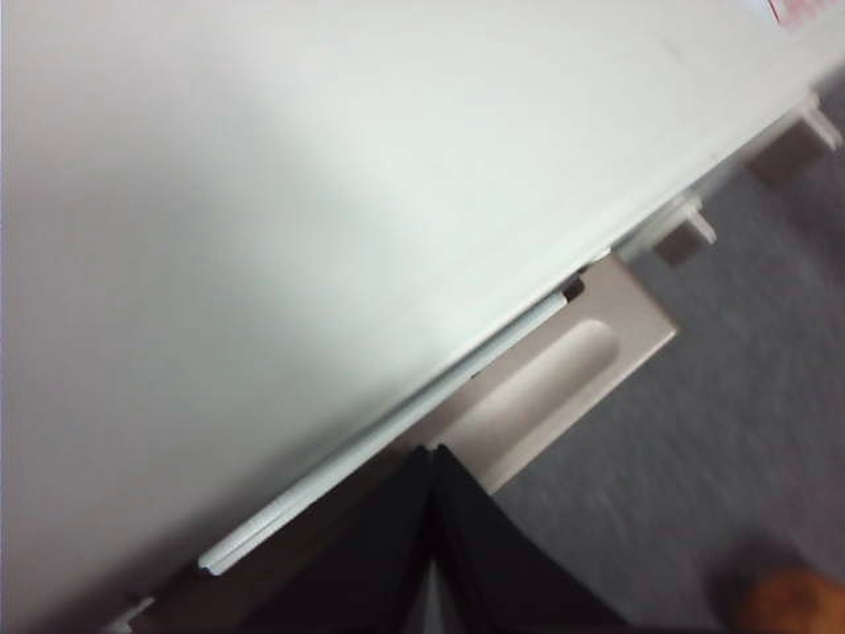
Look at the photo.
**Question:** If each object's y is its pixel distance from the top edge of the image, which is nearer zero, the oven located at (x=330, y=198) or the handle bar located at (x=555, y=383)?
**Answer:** the oven

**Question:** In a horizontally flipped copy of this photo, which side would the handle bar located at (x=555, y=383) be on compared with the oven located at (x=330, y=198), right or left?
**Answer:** left

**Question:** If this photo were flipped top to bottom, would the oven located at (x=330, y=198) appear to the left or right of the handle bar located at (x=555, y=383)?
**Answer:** left

